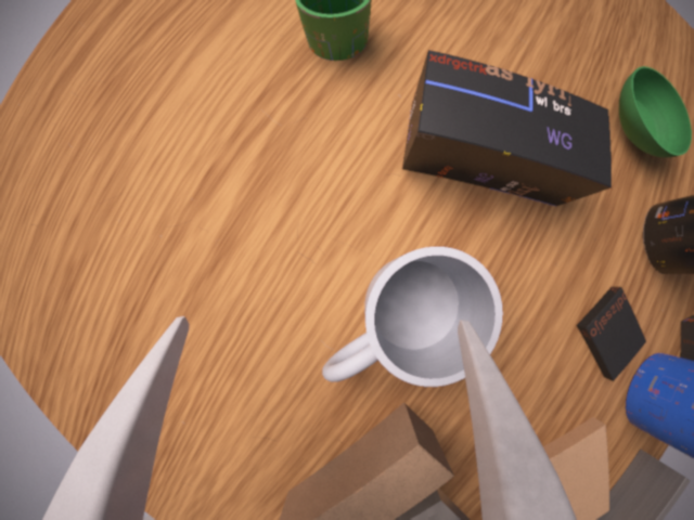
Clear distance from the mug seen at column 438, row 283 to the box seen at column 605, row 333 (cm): 10.0
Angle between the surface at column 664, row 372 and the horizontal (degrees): 90
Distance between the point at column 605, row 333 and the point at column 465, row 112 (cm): 20.0
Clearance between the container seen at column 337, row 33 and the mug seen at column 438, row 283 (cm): 15.8
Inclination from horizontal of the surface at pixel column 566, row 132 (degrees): 0
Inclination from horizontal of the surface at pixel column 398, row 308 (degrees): 0
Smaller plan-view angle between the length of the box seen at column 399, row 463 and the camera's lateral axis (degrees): 43
